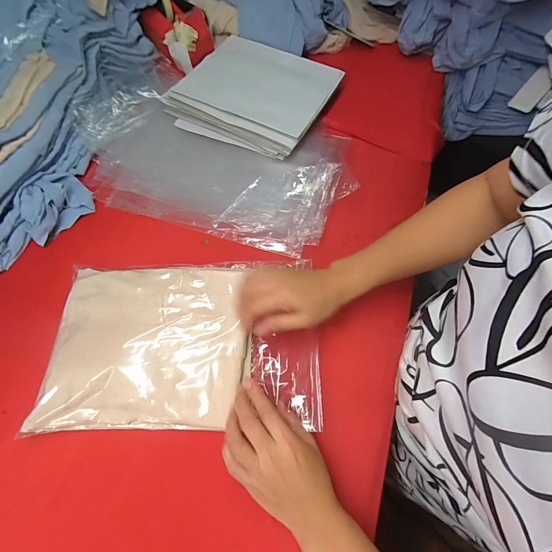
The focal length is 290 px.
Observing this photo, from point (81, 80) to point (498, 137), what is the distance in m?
0.85

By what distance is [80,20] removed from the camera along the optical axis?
50.8 centimetres

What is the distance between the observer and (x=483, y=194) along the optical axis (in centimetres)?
30.6

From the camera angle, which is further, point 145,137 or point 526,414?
point 145,137

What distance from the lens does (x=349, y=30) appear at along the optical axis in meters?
0.63

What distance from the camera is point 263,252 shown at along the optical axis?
1.462 ft

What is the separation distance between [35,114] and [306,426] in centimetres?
59.1

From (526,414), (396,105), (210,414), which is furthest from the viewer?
(396,105)

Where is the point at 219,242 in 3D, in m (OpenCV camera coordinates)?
(-0.088, -0.053, 0.458)

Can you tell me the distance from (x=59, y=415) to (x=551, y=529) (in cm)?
43.1

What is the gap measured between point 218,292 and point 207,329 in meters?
0.05

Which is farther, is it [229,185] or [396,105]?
[396,105]

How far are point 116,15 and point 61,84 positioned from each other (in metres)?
0.19

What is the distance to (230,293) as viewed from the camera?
400 millimetres

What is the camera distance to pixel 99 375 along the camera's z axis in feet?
1.11

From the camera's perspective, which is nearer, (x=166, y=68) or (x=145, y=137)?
(x=145, y=137)

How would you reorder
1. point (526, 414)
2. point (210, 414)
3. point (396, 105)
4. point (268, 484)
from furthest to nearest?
point (396, 105), point (210, 414), point (268, 484), point (526, 414)

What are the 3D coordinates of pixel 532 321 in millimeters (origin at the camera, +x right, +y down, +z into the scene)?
(154, 27, 175)

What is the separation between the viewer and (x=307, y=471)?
286 mm

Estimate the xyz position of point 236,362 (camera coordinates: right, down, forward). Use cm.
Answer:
(-5.0, 10.8, 36.4)

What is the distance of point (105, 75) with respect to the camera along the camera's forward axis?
544 millimetres

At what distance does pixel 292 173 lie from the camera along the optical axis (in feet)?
1.57

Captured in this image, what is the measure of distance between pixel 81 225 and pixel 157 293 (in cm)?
20.1
